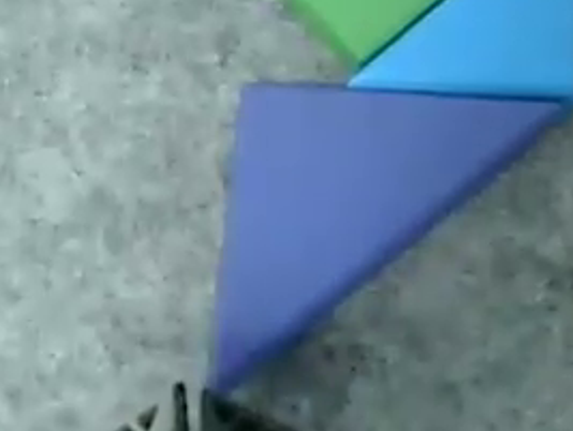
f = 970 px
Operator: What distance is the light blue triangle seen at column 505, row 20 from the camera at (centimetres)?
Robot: 14.4cm.
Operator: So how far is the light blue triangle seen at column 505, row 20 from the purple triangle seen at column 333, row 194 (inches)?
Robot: My estimate is 1.4in.
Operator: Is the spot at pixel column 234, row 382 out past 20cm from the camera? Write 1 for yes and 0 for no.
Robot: 0
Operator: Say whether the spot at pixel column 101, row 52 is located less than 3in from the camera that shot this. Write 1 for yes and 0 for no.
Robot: 0
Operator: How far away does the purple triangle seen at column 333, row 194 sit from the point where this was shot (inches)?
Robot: I'd estimate 5.5in.
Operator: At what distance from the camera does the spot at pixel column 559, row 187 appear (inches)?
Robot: Roughly 5.7in from the viewpoint.
